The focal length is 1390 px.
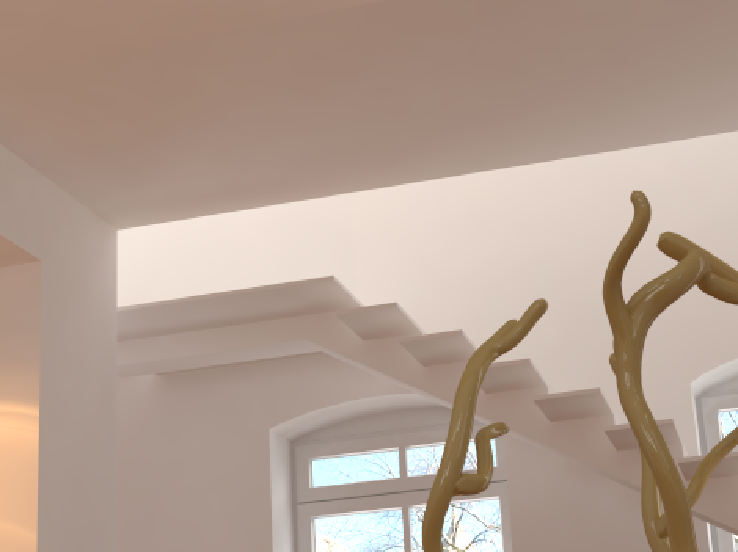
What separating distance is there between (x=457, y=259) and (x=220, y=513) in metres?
1.90

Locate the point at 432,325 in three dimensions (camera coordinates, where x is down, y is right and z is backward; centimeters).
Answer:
(27, 35, -755)

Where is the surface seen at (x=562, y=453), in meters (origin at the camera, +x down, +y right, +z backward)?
(0.84, 0.91, -6.48)

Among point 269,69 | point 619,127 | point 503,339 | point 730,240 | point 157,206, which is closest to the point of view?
point 503,339

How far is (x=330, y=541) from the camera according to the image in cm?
954

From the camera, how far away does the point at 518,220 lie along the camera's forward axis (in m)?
7.60

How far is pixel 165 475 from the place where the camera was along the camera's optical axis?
7.74m

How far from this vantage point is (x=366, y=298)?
25.3 feet

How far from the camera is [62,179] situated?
248 inches

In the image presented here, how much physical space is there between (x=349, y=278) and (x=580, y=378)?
1.44 meters

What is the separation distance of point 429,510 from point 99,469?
5.78 meters

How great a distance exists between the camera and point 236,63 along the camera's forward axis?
5367 mm

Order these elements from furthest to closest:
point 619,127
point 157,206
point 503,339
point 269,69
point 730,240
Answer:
point 730,240 > point 157,206 > point 619,127 > point 269,69 > point 503,339

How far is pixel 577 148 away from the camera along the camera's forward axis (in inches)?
244

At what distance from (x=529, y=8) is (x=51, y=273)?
2449 millimetres

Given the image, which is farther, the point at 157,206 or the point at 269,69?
the point at 157,206

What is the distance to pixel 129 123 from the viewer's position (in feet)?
19.0

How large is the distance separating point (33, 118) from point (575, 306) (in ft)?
9.96

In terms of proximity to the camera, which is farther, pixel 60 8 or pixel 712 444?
pixel 712 444

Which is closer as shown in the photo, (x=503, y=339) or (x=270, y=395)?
(x=503, y=339)

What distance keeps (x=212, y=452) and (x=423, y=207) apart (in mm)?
1790

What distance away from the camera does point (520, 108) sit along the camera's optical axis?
5.82m

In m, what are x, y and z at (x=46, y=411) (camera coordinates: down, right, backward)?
(0.58, -1.36, -5.94)
